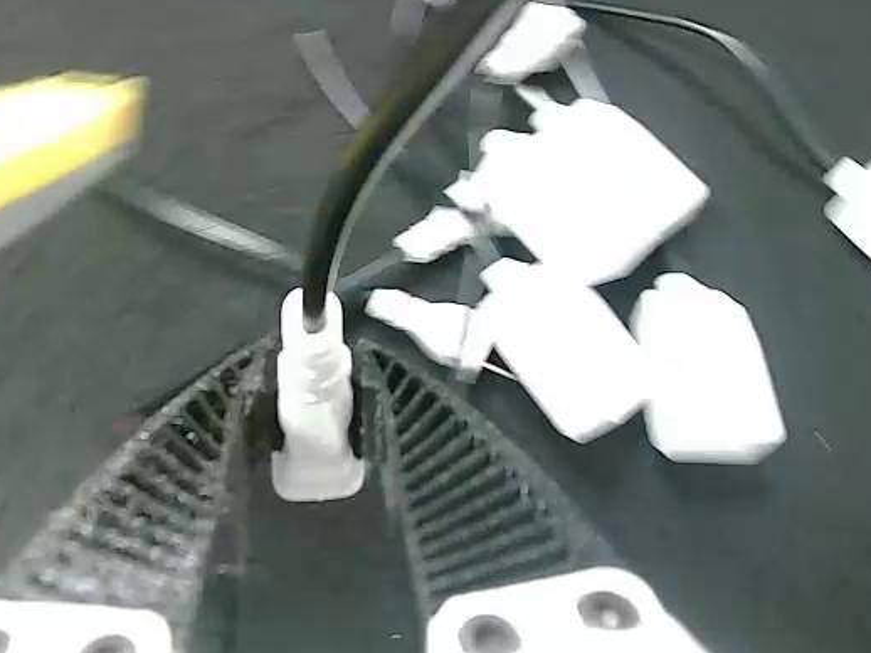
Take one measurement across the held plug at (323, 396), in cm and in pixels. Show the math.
Actual size ≈ 1.2 cm
Edge pixels: (276, 396), (352, 396)
Apparent size = 352 - 276 = 76 px
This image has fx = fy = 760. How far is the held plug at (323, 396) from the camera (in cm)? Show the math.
Distance = focal length · actual size / apparent size = 760 · 1.2 / 76 = 12.0 cm
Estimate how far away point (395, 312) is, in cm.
25.4
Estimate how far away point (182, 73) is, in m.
0.310
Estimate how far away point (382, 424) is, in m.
0.116
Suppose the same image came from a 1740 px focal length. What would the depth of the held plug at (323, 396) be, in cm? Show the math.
Distance = focal length · actual size / apparent size = 1740 · 1.2 / 76 = 27.5 cm
